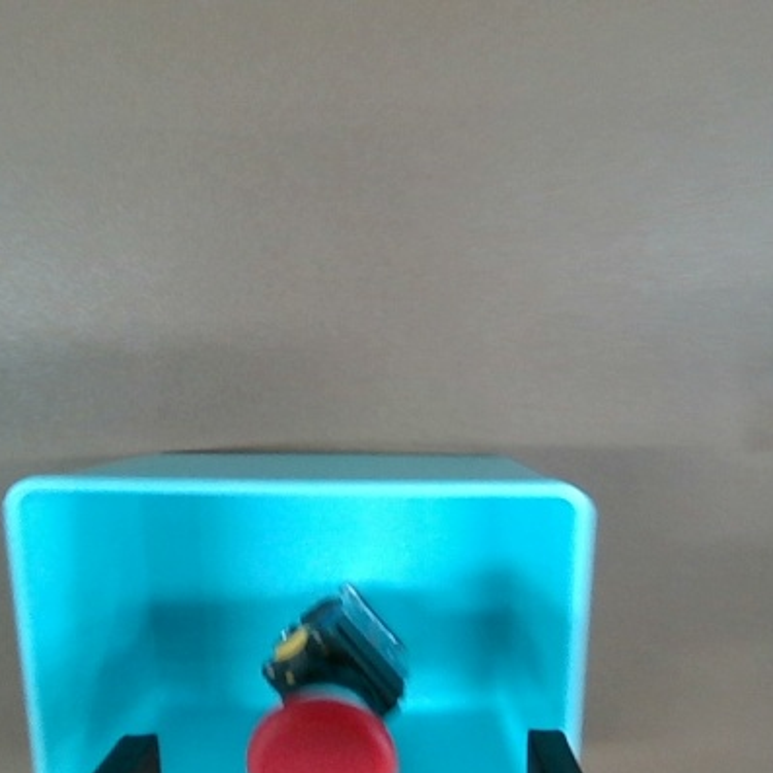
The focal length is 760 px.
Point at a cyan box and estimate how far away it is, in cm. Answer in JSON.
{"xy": [164, 569], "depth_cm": 26.0}
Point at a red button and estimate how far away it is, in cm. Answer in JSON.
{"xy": [324, 770], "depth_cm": 18.8}
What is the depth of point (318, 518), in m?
0.26
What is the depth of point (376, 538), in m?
0.26
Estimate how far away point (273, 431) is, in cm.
25.2
